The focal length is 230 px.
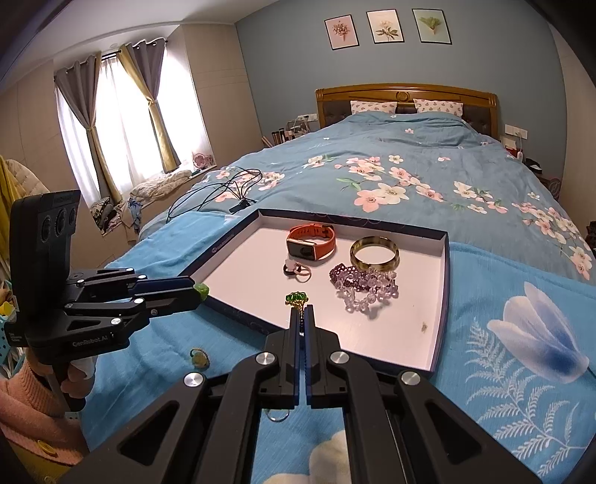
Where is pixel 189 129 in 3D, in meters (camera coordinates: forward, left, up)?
(2.140, 1.287, 1.502)

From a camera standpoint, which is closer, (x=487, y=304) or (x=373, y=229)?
(x=487, y=304)

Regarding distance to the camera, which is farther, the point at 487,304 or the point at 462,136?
the point at 462,136

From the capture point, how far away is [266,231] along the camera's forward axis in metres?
0.376

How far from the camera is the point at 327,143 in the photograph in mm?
1049

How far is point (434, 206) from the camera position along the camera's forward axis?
481 mm

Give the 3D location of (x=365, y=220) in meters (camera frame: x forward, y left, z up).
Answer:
(0.296, -0.088, 0.049)

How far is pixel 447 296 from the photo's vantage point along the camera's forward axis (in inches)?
6.76

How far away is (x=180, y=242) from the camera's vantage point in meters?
0.413

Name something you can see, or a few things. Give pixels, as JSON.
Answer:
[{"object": "thin silver ring", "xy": [278, 414]}, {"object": "green-stone ring", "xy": [297, 298]}]

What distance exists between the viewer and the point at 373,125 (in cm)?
148.3

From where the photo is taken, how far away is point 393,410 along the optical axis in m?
0.061

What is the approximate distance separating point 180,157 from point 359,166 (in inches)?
93.75

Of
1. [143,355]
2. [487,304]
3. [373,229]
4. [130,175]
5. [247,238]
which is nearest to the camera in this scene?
[487,304]

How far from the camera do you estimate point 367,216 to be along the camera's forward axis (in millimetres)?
480

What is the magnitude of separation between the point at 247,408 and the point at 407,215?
1.615ft

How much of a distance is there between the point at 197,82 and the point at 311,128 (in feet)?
4.667

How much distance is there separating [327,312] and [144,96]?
2.813 meters
